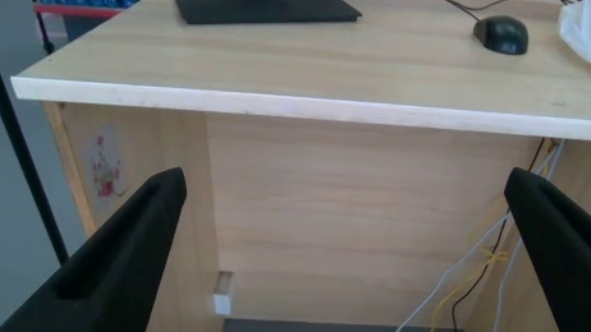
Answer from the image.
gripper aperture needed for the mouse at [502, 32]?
About 6.1 cm.

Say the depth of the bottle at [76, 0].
About 162.4 cm.

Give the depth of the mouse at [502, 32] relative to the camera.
About 48.7 cm.

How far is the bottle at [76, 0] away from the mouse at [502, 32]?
About 172.5 cm.

